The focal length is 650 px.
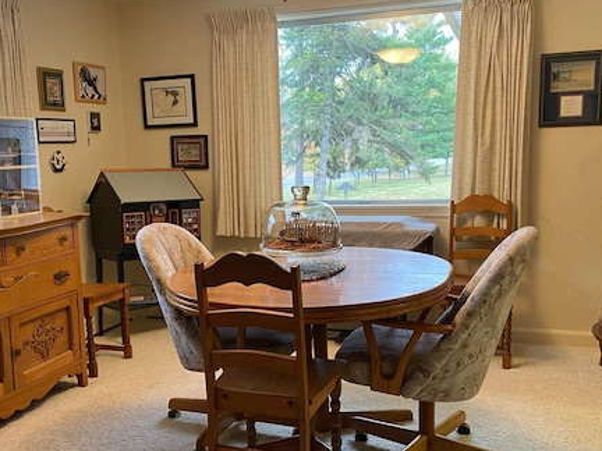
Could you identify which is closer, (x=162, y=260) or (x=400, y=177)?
(x=162, y=260)

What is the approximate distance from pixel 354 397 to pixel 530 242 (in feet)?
4.48

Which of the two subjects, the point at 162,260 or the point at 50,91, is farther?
the point at 50,91

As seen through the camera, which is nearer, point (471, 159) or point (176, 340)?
point (176, 340)

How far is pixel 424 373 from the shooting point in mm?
2279

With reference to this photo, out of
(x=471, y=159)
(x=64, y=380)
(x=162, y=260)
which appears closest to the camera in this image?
(x=162, y=260)

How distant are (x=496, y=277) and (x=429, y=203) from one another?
7.33ft

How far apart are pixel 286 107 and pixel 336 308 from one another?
9.56 ft

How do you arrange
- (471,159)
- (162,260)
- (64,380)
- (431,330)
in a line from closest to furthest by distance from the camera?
(431,330), (162,260), (64,380), (471,159)

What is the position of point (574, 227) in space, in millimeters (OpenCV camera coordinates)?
(1685, 18, 4115)

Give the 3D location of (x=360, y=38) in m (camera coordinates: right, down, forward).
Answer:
(0.40, -1.27, 4.54)

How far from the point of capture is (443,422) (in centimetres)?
272

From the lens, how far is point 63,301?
3300mm

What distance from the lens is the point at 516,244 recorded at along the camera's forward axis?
2.29m

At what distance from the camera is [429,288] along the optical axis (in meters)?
2.27

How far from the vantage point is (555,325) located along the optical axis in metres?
4.20

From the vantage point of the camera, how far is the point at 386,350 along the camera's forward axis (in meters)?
2.40

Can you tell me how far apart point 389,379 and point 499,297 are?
0.47 m

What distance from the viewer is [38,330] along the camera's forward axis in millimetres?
3117

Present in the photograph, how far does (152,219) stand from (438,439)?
2563mm

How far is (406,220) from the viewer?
13.8ft

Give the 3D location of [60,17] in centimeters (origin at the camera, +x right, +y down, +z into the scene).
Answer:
(-158, -137, 429)

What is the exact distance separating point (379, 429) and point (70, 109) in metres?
3.03
